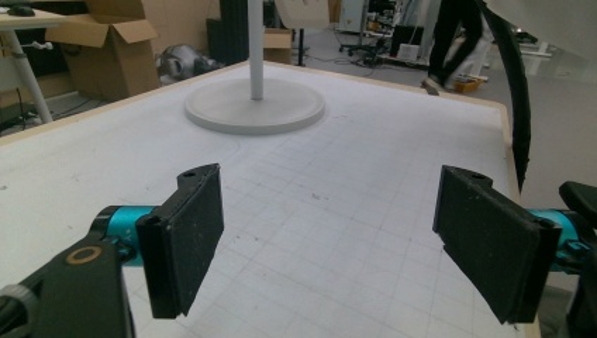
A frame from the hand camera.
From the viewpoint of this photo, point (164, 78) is 2.33 m away.
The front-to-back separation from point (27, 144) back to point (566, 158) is 1.50 m.
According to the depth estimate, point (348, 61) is 3.36 m from the camera.
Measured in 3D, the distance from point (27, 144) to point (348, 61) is 3.35 m.
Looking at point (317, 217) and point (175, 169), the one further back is point (175, 169).
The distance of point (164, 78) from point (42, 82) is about 0.75 m.
